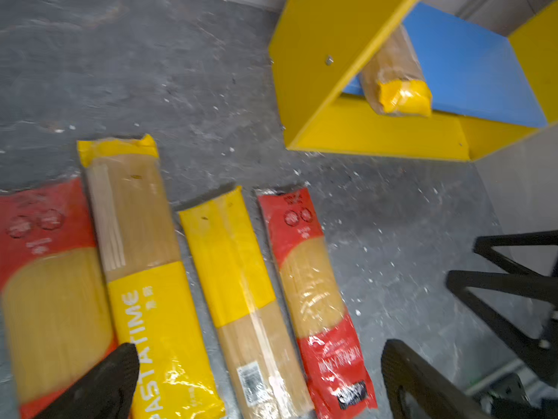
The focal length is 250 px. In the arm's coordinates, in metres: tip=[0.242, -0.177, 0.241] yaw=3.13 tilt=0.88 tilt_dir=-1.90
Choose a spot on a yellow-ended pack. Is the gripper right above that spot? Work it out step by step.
Yellow-ended pack: at (178, 403)
Where the gripper would land: (193, 331)
Error right in the image: about -0.009 m
Error up in the image: about -0.062 m
Image right, in the arm's axes = (cos(yaw), sin(yaw)) = (cos(3.13), sin(3.13)) = (-1.000, 0.012)
Image up, in the arm's axes = (-sin(yaw), cos(yaw)) = (-0.012, -1.000)
Move = error right * image right + error up * image up = -0.009 * (-1.000, 0.012) + (-0.062) * (-0.012, -1.000) = (0.010, 0.062) m
New position = tip + move = (0.242, -0.177) + (0.010, 0.062) = (0.252, -0.115) m
Distance to move = sqrt(0.010^2 + 0.062^2) = 0.063 m
Lined up (within 0.02 m)? 0.063 >= 0.02, so no
